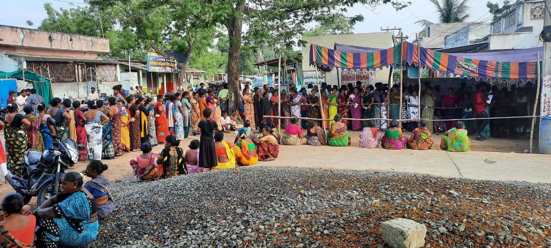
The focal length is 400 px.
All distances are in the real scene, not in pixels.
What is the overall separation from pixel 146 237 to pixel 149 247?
26 cm

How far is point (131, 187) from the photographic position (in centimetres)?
632

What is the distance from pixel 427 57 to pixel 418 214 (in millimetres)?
6856

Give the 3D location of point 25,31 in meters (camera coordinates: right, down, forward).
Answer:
(-12.94, -4.77, 20.70)

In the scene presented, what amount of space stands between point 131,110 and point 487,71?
353 inches

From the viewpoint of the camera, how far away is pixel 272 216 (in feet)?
14.5

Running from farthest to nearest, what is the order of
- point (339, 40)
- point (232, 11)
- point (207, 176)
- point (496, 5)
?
point (496, 5) > point (339, 40) > point (232, 11) > point (207, 176)

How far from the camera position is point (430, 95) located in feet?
40.7

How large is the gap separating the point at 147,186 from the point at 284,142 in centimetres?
480

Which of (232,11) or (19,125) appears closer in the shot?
(19,125)

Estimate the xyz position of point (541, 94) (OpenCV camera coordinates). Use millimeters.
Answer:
(6149, -674, 9242)

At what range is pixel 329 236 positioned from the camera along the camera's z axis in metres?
3.86

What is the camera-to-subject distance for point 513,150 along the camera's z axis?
32.4ft

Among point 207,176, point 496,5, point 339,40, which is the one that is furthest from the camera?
point 496,5

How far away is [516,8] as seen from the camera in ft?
76.9

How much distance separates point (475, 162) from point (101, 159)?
785 centimetres

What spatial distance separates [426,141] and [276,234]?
257 inches

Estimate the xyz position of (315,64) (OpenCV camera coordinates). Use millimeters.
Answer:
(1049, -1583, 10562)

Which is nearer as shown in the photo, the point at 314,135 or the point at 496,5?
the point at 314,135

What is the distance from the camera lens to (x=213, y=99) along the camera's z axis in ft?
39.9

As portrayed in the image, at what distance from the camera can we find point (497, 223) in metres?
3.91

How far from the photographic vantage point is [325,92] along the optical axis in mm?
13352
